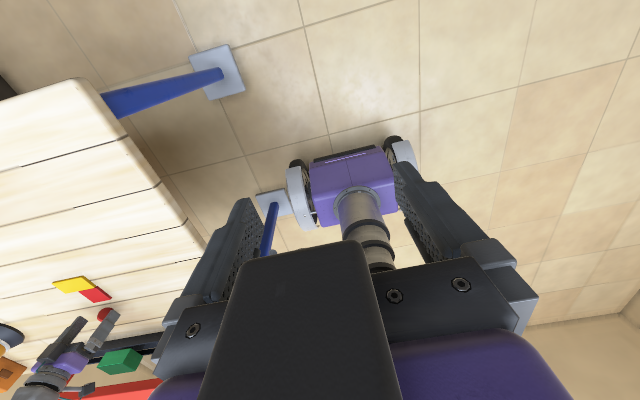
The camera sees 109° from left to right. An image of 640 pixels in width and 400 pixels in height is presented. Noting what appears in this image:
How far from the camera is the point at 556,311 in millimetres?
2156

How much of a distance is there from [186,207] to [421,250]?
1.527m

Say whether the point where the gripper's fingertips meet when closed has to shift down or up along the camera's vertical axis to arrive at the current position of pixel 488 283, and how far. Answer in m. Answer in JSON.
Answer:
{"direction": "down", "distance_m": 0.023}

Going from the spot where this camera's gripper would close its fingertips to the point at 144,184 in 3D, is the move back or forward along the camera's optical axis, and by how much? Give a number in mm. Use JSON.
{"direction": "forward", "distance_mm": 294}

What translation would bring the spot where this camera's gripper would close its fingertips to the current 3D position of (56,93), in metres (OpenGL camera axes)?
(-0.411, 0.164, -0.202)

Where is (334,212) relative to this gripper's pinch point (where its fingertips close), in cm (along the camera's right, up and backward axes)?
(5.8, -5.4, -81.1)

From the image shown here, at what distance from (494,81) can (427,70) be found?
324 millimetres

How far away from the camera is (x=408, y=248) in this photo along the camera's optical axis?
5.367 ft

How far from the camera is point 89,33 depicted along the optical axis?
0.915 m

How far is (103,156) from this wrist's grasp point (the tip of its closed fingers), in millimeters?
477

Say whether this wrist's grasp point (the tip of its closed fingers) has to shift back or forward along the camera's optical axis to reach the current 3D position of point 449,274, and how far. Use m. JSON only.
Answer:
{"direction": "back", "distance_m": 0.093}

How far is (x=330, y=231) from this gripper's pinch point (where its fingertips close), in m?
1.385

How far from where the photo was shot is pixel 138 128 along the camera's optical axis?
112.3cm

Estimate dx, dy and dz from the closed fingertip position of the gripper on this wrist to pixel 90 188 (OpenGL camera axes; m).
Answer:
(-0.451, 0.021, -0.295)

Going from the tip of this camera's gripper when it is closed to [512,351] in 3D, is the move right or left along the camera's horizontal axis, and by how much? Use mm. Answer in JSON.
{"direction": "right", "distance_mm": 37}

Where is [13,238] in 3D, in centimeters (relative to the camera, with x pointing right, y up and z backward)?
(-68.2, -8.6, -51.6)

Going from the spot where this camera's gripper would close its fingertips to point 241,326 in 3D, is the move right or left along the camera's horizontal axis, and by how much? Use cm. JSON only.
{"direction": "left", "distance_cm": 1.7}

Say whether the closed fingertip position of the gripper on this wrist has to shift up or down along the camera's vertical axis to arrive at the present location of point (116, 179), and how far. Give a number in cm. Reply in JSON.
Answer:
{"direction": "up", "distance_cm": 3.8}

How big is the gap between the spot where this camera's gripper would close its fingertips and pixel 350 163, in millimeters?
868

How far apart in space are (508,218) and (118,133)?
1.944 m
